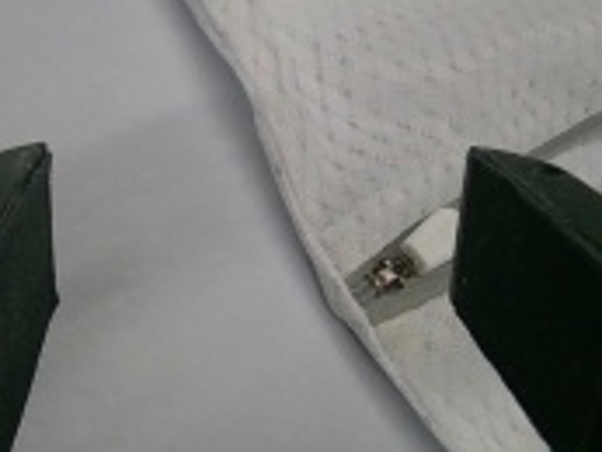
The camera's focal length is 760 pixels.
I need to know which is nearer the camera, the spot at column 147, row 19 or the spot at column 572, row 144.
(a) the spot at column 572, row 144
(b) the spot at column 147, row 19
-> b
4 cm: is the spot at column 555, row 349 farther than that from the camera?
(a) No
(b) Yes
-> b
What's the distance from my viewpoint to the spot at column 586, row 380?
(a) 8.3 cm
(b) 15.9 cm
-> a
